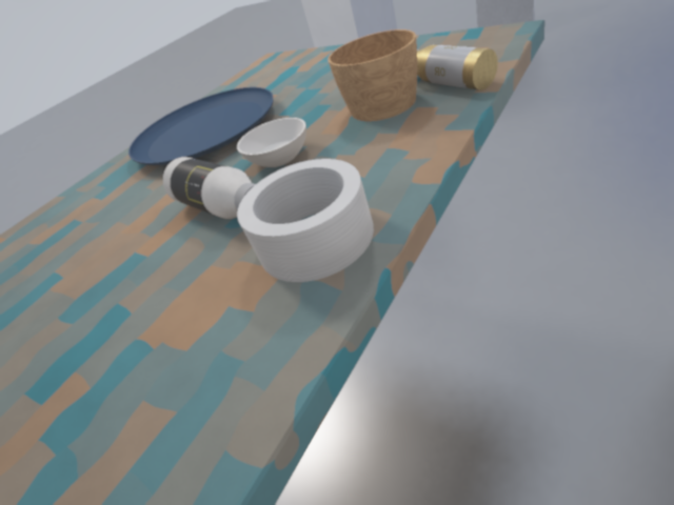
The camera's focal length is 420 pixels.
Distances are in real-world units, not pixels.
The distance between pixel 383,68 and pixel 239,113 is 276 millimeters.
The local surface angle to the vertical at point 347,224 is 0°.
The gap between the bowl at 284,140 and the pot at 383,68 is 60 millimeters.
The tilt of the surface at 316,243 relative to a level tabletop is 90°.
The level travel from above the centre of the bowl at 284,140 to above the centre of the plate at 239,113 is 196 millimeters.
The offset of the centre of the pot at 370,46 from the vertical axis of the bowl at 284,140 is 149 millimeters.
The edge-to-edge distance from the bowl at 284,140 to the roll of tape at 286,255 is 86 millimeters.
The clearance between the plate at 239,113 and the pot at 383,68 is 113 millimeters.
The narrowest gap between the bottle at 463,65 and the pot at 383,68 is 10 millimeters.
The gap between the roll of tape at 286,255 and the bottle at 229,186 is 16 millimeters.
